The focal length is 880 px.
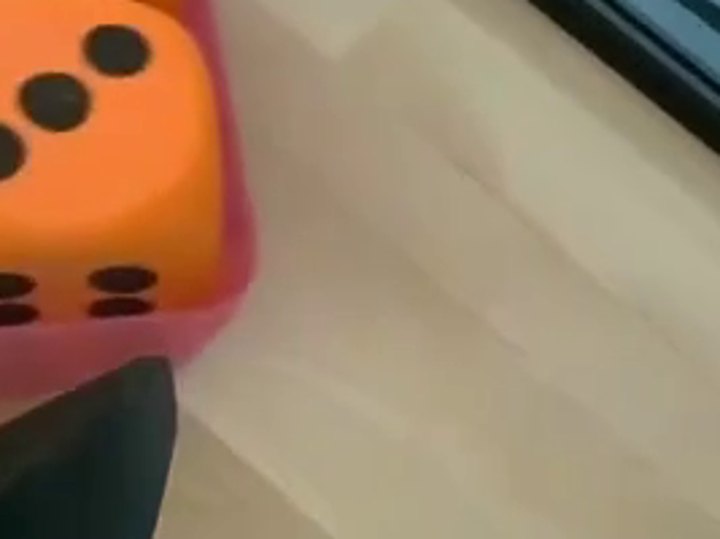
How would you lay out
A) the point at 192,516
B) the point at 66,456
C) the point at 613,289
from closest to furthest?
the point at 66,456
the point at 192,516
the point at 613,289

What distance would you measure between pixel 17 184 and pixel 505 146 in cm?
20.7

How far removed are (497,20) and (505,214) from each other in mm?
100

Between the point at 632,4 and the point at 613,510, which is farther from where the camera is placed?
the point at 632,4

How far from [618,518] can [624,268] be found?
100mm

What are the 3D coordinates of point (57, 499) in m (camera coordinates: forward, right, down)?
(0.080, -0.027, 0.021)

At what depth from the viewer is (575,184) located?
35.6cm

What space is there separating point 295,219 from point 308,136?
38 millimetres

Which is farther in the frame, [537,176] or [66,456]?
[537,176]

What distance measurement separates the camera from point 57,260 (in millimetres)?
209

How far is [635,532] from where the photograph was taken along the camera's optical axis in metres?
0.295

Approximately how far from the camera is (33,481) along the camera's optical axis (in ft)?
0.253

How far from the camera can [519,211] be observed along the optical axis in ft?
1.127

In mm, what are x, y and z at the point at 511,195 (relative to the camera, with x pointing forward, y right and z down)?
(346, 61, -30)

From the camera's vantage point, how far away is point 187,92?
8.88 inches

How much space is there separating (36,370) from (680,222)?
0.256m

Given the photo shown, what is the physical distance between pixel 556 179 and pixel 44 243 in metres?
0.216

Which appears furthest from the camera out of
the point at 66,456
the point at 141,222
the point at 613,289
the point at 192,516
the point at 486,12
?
the point at 486,12

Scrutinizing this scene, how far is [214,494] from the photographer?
0.883 feet

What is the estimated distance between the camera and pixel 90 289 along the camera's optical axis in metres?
0.221

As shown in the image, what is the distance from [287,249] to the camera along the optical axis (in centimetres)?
31.2

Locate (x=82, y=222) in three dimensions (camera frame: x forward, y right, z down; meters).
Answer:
(0.207, -0.064, -0.011)

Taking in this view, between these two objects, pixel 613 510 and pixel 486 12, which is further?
pixel 486 12
